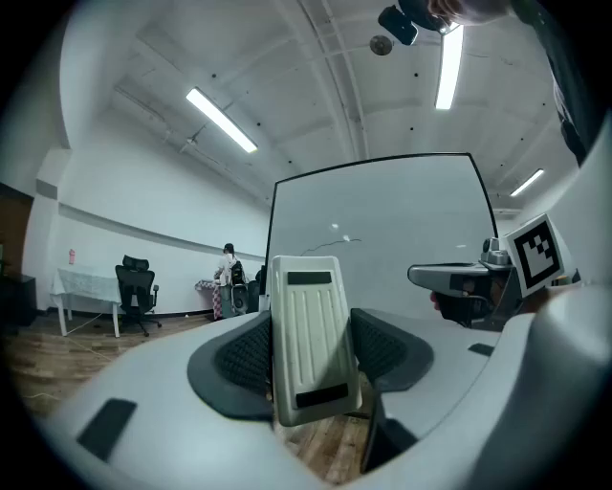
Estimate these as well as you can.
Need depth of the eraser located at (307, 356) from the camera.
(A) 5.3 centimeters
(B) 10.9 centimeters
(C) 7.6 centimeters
(C) 7.6 centimeters
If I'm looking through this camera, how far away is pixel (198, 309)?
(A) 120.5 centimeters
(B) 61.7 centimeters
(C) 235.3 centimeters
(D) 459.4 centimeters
(C) 235.3 centimeters
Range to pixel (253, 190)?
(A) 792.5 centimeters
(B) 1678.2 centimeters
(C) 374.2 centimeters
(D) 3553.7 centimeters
(C) 374.2 centimeters
